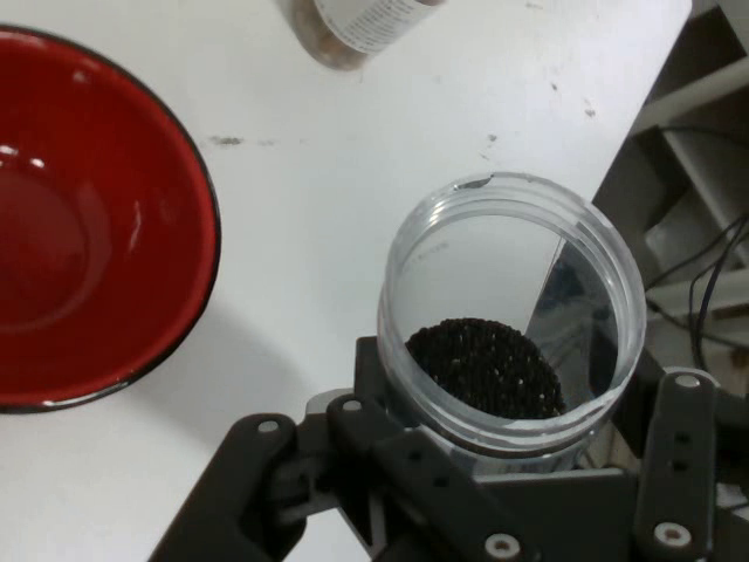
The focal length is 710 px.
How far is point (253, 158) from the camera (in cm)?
40.6
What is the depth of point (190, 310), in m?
0.302
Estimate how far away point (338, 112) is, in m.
0.449
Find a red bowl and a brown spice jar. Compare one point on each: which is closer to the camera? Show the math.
Red bowl: pixel (81, 223), depth ≈ 33.3 cm
Brown spice jar: pixel (351, 29), depth ≈ 41.4 cm
Comparison: 33.3 < 41.4
Closer: red bowl
